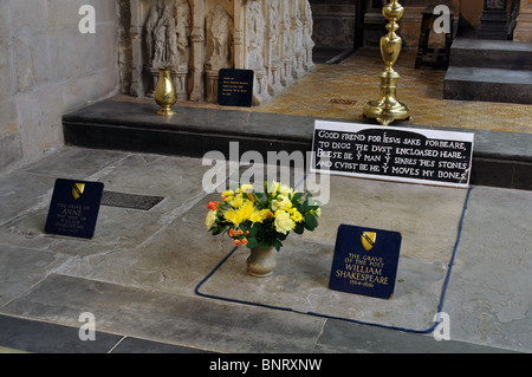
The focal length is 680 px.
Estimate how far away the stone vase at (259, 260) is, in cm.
396.7
